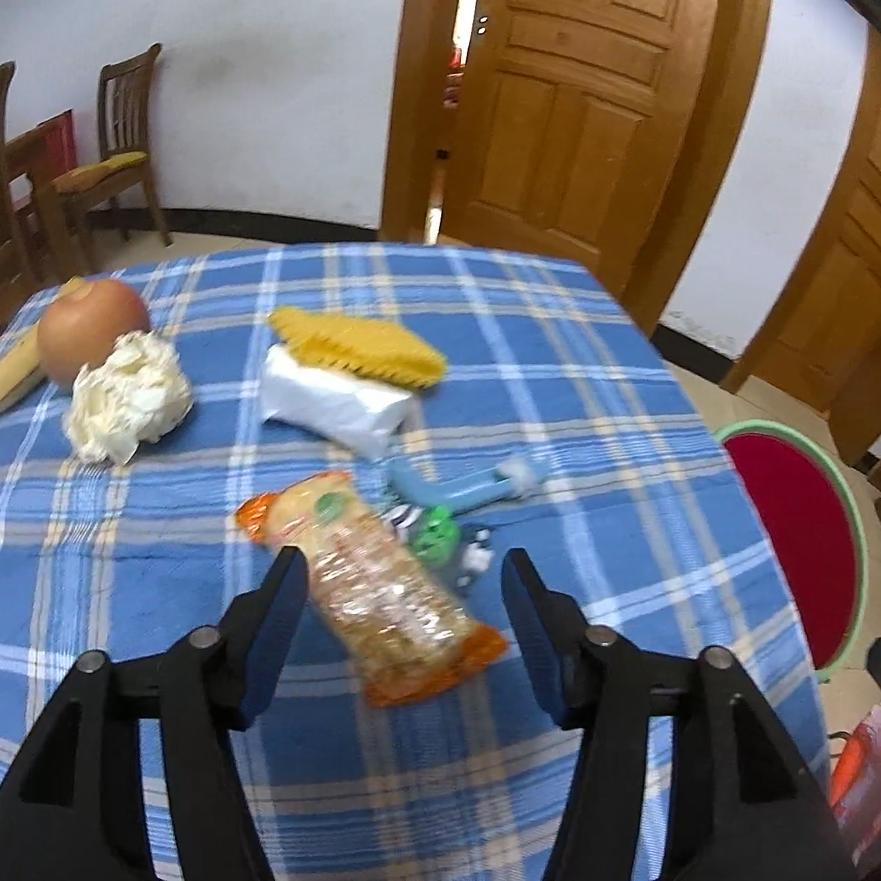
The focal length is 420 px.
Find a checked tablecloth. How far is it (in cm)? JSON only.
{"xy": [76, 610], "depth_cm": 12.8}
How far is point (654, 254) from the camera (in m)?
1.06
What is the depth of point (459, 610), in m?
0.14
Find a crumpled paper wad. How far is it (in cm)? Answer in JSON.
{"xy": [127, 397], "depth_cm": 15.5}
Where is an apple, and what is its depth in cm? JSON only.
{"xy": [89, 329], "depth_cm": 16.5}
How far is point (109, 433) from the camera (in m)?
0.16
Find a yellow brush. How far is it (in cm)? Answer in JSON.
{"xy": [357, 346], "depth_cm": 18.7}
